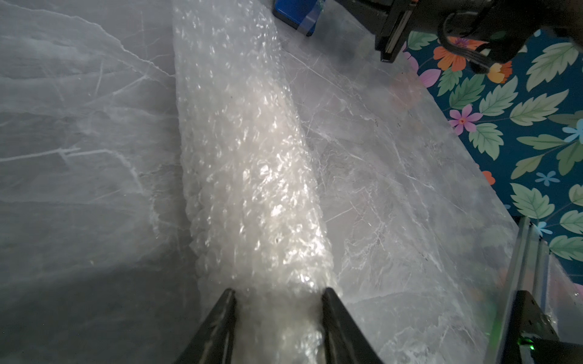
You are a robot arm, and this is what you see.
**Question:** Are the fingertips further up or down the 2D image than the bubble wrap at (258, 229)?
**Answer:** Down

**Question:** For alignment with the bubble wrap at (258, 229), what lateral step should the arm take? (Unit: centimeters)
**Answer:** Left by 1.1 centimeters

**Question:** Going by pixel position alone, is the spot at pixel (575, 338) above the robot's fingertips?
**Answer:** No

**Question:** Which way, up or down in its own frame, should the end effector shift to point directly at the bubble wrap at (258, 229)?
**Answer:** Up

